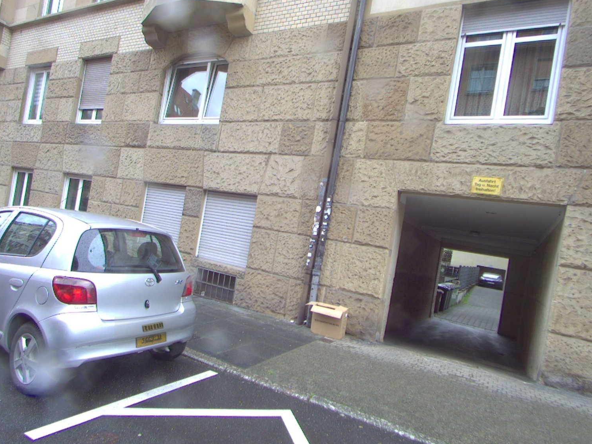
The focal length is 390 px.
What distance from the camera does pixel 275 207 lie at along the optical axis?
288 inches

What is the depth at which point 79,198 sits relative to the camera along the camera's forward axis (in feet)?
34.5

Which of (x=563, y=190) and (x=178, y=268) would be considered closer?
(x=178, y=268)

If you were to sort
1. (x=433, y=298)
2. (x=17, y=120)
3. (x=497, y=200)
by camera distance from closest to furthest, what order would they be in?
(x=497, y=200) < (x=17, y=120) < (x=433, y=298)

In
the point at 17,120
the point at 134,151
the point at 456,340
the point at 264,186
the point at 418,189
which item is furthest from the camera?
the point at 17,120

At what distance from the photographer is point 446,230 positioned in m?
11.0

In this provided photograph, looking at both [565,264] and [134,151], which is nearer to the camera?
[565,264]

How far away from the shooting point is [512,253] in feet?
44.8

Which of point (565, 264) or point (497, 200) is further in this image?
point (497, 200)

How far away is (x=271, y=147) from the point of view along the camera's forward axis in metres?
7.50

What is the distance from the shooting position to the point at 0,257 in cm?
342

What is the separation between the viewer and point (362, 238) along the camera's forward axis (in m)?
6.44

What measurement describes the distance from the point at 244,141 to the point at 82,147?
5.38 metres

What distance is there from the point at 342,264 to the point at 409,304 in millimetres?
5326

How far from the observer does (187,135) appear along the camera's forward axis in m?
8.58

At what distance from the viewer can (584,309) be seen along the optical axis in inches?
199

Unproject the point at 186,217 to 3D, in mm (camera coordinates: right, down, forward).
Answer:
(-2368, -89, 8364)

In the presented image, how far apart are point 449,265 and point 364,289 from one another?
35616 mm

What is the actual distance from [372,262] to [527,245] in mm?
7447

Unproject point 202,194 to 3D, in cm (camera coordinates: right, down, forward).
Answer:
(-200, -57, 822)

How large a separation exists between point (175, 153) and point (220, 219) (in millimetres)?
1955

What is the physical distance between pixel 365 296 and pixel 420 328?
18.6 ft

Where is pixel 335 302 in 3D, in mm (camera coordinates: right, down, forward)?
(650, 1305, 6533)
